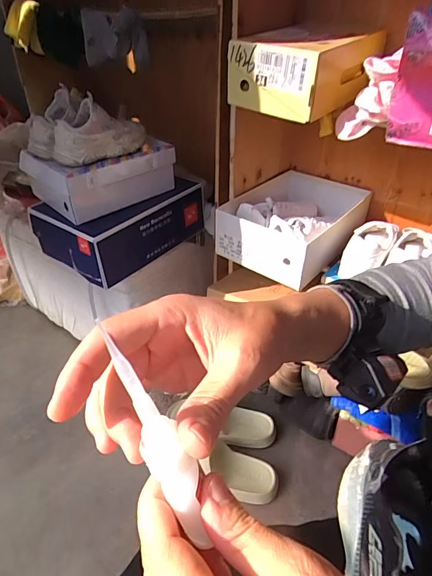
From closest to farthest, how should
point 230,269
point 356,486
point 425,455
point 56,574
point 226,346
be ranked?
point 226,346 < point 425,455 < point 356,486 < point 56,574 < point 230,269

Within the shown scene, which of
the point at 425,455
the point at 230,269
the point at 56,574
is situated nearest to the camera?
the point at 425,455

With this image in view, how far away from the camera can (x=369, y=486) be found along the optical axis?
31.4cm

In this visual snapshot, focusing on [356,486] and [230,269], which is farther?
[230,269]

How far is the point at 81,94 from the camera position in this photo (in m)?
1.045

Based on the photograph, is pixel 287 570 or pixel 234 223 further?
pixel 234 223

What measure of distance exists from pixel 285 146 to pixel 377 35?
0.848 ft

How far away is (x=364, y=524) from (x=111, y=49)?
3.005 feet

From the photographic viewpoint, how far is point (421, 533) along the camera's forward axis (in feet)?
0.866

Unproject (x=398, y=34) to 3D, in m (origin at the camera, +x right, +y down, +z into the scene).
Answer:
(0.321, -0.446, 0.663)

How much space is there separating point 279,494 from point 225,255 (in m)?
0.495

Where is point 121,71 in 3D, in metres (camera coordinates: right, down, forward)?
(-0.250, -0.571, 0.996)

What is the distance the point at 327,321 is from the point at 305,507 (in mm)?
655

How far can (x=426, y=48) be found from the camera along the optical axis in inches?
16.44

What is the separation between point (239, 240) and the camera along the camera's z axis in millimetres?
726

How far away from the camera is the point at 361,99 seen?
0.552m

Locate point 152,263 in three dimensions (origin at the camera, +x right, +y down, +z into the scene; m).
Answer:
(-0.141, -0.054, 0.836)

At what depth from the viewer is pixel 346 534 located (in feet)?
1.080

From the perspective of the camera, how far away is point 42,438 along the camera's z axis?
0.861 metres

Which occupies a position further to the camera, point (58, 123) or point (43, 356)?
point (43, 356)

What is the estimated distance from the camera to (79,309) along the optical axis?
0.989 m

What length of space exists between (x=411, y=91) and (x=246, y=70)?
0.259 metres

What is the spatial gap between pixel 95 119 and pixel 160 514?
26.90 inches
